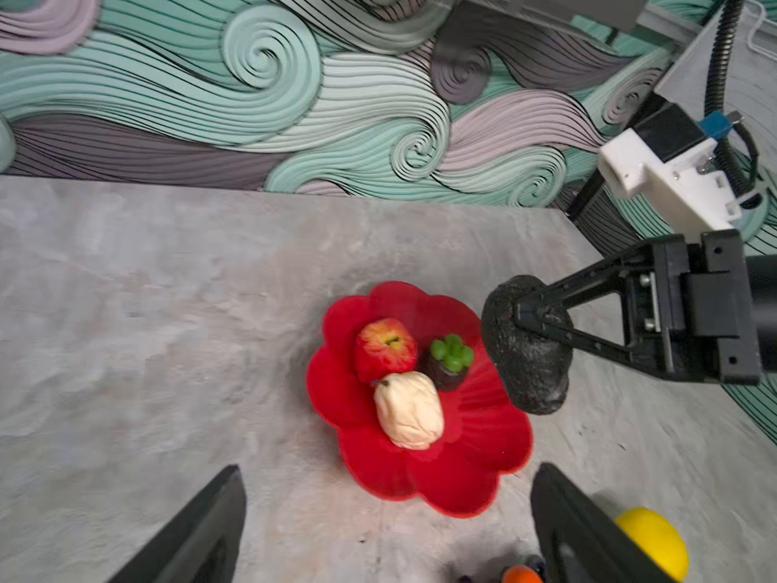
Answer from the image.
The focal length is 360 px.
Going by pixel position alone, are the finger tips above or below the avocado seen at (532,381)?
below
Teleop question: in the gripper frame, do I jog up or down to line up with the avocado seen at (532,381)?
down
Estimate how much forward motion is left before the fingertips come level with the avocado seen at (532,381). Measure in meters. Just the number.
0.103
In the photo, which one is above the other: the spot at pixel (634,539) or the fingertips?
the fingertips
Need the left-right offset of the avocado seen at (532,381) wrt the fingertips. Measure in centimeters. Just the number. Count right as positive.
8.9
